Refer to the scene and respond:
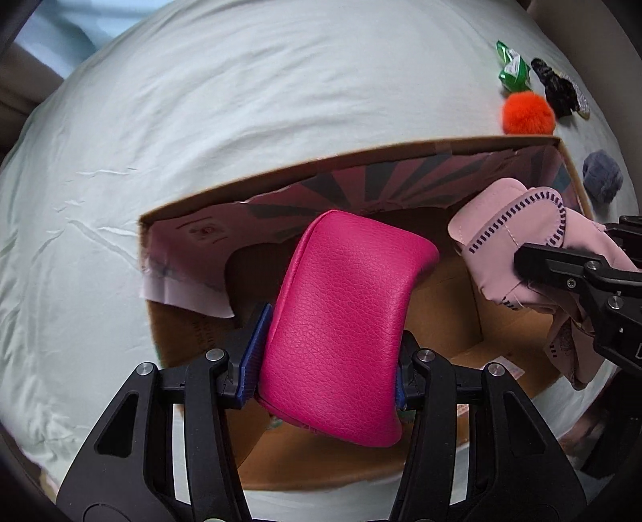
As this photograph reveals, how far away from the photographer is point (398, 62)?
0.238m

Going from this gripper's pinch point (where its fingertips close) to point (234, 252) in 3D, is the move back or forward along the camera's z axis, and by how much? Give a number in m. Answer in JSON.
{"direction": "forward", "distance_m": 0.063}

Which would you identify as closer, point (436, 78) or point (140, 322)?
point (140, 322)

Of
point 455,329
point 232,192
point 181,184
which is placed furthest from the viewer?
point 181,184

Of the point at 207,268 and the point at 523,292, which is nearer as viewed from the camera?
the point at 523,292

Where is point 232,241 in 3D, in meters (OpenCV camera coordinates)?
(-0.060, -0.007, 0.161)

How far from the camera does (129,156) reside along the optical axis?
21.8cm

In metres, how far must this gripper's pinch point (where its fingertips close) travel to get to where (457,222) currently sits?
0.102

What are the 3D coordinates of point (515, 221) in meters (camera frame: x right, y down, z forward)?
(0.110, -0.017, 0.106)

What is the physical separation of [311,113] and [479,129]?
0.200 metres

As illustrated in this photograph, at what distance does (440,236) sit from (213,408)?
0.660ft

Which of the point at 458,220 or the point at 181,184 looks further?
the point at 181,184

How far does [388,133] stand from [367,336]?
20.6cm

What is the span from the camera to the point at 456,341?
0.587 feet

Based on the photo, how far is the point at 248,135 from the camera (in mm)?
217

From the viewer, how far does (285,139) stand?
0.216 m

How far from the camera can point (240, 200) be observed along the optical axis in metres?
0.118

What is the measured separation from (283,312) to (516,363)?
16.7cm

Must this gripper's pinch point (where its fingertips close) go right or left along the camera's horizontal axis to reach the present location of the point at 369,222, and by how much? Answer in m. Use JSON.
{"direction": "right", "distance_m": 0.022}

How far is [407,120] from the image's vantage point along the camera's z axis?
8.69 inches

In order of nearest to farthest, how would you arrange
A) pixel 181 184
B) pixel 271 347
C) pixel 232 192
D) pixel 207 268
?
pixel 271 347, pixel 232 192, pixel 207 268, pixel 181 184

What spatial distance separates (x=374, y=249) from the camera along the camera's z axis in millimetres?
98

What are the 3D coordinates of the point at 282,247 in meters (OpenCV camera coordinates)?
(-0.030, -0.004, 0.196)

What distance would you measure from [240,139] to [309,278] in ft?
0.606

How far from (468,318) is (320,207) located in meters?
0.158

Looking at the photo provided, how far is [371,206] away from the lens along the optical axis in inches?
6.56

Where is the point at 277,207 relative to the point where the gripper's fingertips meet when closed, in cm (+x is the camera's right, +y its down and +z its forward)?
(-2.4, -6.0, 0.4)
